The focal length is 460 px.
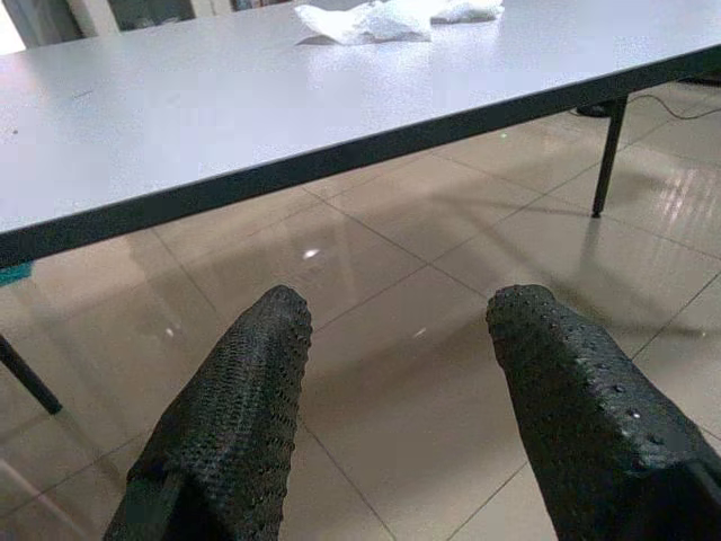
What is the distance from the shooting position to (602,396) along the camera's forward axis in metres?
0.06

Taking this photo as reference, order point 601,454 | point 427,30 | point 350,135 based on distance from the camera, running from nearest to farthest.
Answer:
point 601,454 → point 350,135 → point 427,30

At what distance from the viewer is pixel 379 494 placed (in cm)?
77.1

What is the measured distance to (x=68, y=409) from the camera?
37.44 inches

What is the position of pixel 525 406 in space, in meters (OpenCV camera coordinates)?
(0.030, 0.025, 0.084)

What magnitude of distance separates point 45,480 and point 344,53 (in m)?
0.91

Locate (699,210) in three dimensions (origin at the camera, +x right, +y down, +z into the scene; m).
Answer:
(0.945, -0.165, 1.288)

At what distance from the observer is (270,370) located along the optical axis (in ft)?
0.24

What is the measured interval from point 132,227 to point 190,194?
0.04m

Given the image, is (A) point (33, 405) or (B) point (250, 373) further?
(A) point (33, 405)

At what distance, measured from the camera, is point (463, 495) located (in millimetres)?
756

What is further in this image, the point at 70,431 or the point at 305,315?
the point at 70,431

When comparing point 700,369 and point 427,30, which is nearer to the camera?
point 427,30

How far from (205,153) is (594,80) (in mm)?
250

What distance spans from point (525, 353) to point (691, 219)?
1472 millimetres

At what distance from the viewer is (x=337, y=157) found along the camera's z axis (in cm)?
26.4

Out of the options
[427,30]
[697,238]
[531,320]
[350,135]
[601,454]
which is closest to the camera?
[601,454]

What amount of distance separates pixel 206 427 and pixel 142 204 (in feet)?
0.68

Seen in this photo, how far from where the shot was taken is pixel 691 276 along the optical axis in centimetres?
108.9

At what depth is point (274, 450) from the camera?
7.1 cm

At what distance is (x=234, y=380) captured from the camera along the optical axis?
0.07 m

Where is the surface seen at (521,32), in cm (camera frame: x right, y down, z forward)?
(14.0, -21.1, 40.8)
